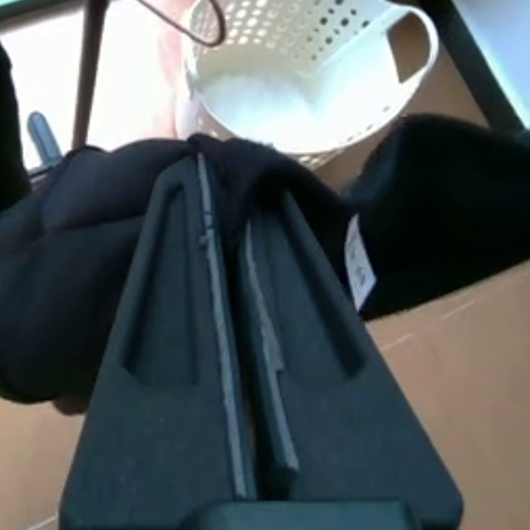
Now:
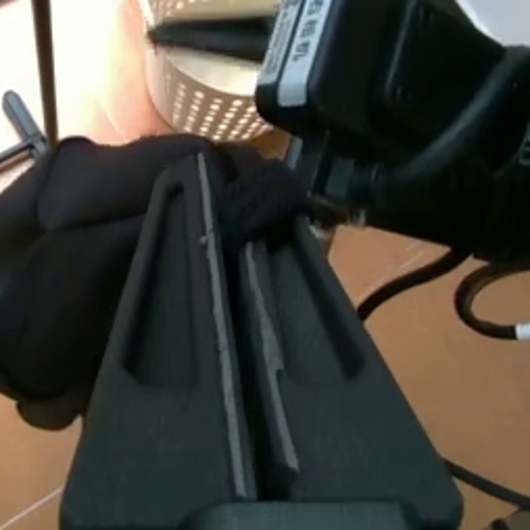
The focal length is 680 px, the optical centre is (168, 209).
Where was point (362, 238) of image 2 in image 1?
hidden
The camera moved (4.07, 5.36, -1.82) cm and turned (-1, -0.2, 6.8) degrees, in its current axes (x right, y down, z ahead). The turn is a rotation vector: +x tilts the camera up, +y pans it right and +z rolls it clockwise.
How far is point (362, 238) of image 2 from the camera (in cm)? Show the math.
Same point in image 1: hidden, so can't triangulate
Estimated depth ≈ 148.7 cm
